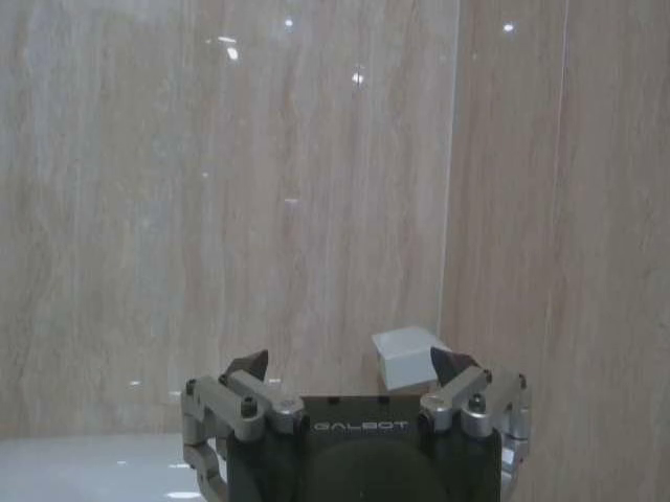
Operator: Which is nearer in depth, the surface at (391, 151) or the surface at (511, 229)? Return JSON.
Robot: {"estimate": "surface at (511, 229)"}
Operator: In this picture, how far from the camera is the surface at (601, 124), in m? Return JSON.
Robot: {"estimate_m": 0.341}
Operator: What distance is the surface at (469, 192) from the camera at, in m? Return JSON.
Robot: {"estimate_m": 0.570}
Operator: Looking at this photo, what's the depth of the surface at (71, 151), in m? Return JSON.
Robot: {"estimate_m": 0.489}
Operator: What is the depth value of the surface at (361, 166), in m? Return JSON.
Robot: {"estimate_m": 0.550}
